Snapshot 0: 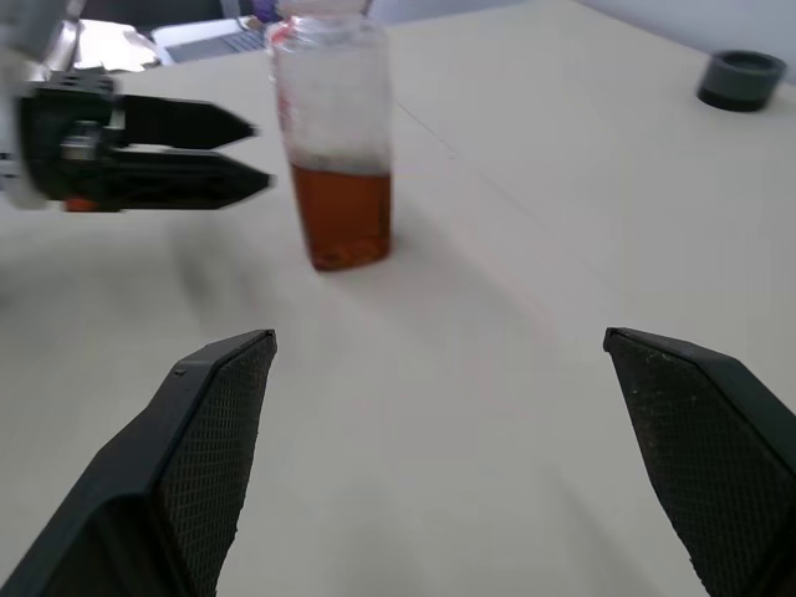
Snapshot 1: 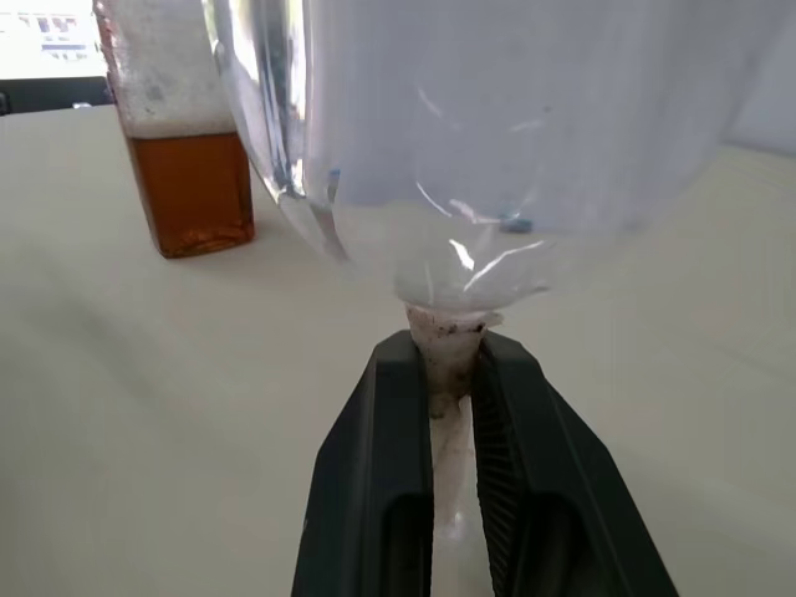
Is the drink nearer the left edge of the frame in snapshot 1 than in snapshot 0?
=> Yes
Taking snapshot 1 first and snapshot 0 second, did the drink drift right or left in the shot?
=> Right
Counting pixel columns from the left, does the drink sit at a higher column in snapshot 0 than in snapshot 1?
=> Yes
